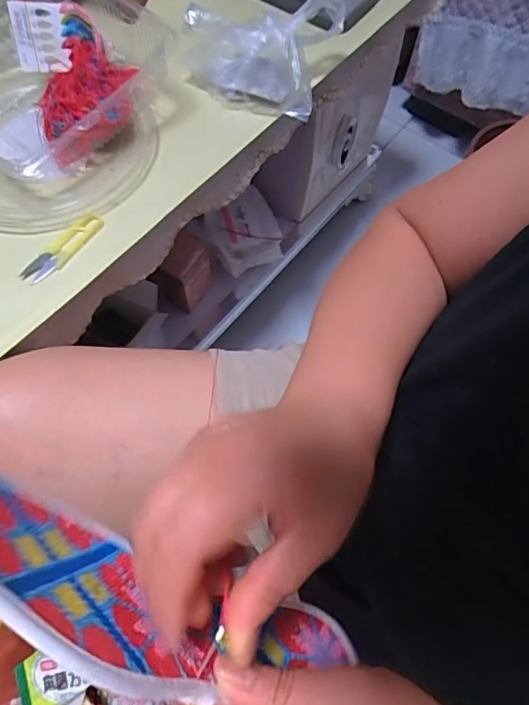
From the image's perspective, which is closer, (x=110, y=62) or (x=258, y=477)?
(x=258, y=477)

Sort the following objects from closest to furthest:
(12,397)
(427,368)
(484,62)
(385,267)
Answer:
(427,368) < (385,267) < (12,397) < (484,62)

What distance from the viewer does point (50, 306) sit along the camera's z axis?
438mm

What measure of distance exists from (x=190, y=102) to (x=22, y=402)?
39.8 centimetres

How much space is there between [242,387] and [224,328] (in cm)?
48.9

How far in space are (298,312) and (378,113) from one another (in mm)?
422

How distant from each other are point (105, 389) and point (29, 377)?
2.32 inches

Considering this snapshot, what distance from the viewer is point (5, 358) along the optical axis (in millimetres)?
417

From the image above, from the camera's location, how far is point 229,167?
1.746ft

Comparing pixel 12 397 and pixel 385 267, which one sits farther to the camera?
pixel 12 397

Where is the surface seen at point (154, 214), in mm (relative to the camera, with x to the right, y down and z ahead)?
(-111, -140, 482)

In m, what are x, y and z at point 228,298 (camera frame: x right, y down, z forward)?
(-0.066, -0.100, 0.876)

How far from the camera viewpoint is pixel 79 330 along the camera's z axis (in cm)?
48.5

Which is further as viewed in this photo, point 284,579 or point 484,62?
point 484,62

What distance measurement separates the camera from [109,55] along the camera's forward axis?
1.709 ft

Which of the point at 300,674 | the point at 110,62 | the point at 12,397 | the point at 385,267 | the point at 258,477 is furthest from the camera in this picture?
the point at 110,62

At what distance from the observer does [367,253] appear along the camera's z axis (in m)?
0.340

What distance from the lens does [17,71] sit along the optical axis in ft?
1.772

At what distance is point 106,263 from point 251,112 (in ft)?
0.826

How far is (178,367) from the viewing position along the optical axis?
411mm

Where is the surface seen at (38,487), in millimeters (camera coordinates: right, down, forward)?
(-167, 100, 357)

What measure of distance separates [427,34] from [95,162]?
0.946 m

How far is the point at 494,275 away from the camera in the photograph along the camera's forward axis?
279 mm
